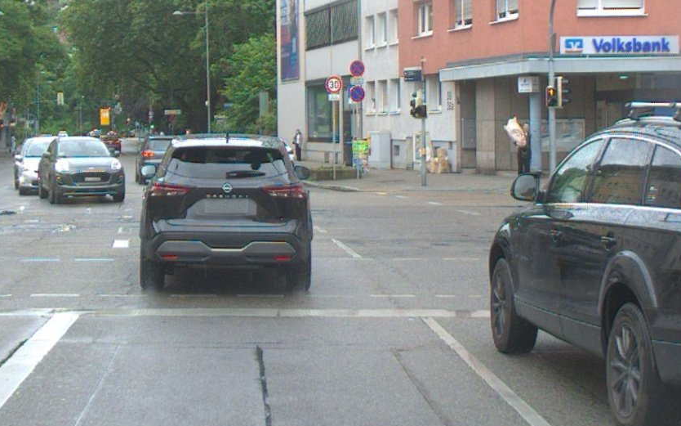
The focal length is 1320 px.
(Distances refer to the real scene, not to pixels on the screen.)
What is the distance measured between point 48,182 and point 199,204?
20.4 m

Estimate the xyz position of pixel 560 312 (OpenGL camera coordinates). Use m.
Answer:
(1.43, -0.61, -8.73)

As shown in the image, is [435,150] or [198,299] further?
[435,150]

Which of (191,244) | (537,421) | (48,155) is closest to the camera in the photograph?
(537,421)

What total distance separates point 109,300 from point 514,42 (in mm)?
31127

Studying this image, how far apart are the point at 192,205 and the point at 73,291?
1.93 metres

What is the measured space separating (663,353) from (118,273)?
9641mm

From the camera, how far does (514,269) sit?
10.0 metres

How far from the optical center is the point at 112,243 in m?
20.2

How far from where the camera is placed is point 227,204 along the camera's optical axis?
12945 mm

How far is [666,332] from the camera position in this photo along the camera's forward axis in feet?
23.1

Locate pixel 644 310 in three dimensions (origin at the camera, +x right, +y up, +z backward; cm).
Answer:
(162, -49, -720)

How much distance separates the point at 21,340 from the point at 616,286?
5.00 m

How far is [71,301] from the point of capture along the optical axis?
12.9 metres

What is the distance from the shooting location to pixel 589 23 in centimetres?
4197

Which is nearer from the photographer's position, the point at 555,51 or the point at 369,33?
the point at 555,51

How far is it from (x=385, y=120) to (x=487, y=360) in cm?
4685

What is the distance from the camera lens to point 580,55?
41.8 meters

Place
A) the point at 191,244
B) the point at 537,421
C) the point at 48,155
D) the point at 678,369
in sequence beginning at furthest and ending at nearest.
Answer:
the point at 48,155
the point at 191,244
the point at 537,421
the point at 678,369

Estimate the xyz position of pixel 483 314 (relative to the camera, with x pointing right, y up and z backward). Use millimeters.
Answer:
(1355, -908, -12656)

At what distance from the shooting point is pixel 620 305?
7.73m

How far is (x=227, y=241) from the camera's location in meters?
12.9

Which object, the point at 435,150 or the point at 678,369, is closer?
the point at 678,369
